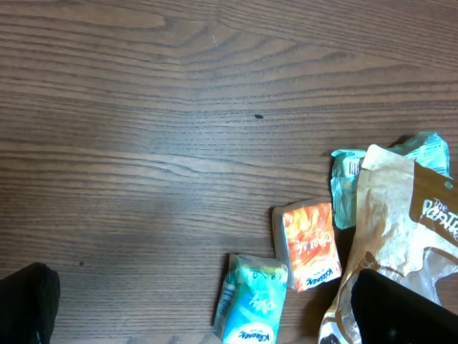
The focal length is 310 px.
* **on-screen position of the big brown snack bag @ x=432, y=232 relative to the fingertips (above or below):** Above.
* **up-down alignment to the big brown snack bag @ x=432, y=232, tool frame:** 86mm down.
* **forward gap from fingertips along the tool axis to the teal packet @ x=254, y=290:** 118mm.
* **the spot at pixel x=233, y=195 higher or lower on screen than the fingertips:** Higher.
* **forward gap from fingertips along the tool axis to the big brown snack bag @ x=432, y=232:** 138mm.
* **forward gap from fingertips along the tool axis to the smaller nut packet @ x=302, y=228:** 157mm.
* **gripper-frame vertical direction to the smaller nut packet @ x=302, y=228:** Down.
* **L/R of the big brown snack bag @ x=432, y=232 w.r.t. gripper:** Right.
